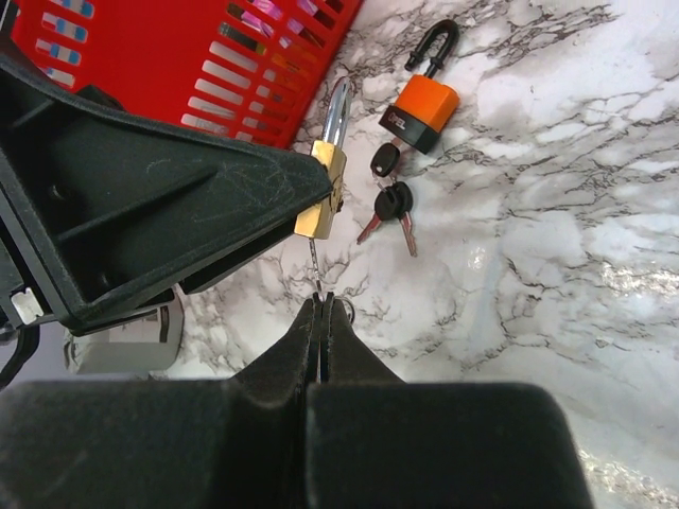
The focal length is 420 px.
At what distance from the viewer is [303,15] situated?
33.5 cm

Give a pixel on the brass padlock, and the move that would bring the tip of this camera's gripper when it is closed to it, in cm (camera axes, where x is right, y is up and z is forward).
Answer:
(321, 207), offset (0.0, 3.5, -1.5)

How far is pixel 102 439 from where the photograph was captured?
0.031 metres

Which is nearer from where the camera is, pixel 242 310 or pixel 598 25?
pixel 598 25

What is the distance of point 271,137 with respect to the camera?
38.8 cm

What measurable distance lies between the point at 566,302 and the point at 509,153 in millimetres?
91

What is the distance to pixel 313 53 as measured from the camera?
0.362 m

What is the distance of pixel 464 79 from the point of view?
0.271 meters

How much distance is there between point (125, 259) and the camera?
0.419 feet

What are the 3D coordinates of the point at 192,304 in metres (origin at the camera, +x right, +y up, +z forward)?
(-0.190, -0.061, 0.528)

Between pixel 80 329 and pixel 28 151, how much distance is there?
5.5 cm

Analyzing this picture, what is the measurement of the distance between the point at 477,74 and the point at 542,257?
5.00 inches

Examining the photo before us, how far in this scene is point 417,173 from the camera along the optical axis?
28.9 centimetres

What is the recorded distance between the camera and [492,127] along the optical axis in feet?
0.821

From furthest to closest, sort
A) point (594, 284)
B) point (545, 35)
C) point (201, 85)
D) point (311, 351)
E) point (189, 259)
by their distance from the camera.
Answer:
point (201, 85) > point (545, 35) > point (594, 284) > point (189, 259) > point (311, 351)

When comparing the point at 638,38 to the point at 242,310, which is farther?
the point at 242,310

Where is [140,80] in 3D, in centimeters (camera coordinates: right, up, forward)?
(-14.5, 12.7, 29.7)

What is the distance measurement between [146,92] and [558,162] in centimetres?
28.2

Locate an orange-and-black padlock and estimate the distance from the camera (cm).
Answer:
(421, 106), 26.8 cm
